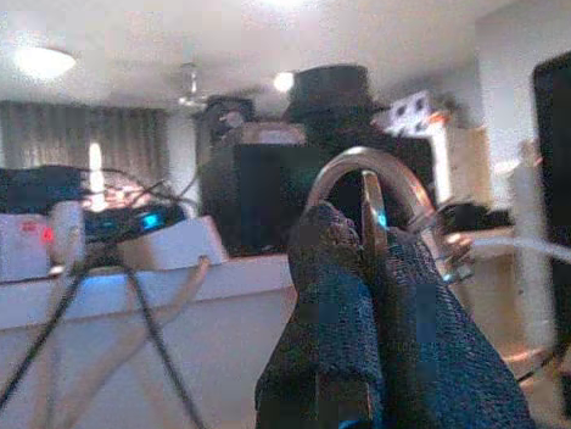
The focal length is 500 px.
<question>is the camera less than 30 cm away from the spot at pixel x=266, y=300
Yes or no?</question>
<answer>no</answer>
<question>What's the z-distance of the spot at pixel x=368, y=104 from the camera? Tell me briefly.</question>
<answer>The camera is 79.4 cm from the spot at pixel x=368, y=104.</answer>
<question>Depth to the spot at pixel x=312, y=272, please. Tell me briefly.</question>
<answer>About 8.0 cm.</answer>
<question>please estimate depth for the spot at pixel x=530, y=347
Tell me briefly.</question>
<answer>Roughly 62.1 cm.</answer>
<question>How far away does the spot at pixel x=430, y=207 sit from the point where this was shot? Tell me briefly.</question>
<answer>It's roughly 34.1 cm from the lens.</answer>
